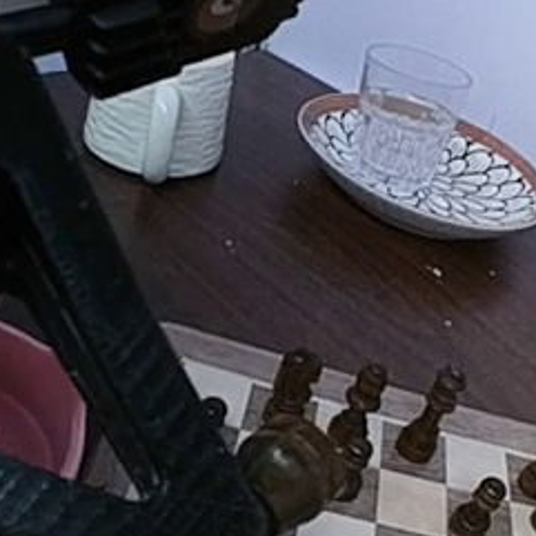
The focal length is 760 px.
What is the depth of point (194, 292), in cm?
41.8
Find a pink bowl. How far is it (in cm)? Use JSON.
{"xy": [3, 376], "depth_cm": 31.4}
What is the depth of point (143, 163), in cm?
47.7
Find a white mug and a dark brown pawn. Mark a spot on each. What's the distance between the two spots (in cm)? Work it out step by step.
White mug: at (161, 132), depth ≈ 45.8 cm
Dark brown pawn: at (472, 514), depth ≈ 26.6 cm
Offset in the image plane ≈ 21.2 cm
Depth offset = 45.8 - 26.6 = 19.2 cm
Distance = sqrt(offset in the image plane^2 + depth offset^2) = sqrt(21.2^2 + 19.2^2) = 28.6 cm
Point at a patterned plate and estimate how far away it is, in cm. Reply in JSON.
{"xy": [488, 192], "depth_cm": 57.0}
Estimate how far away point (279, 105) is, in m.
0.67
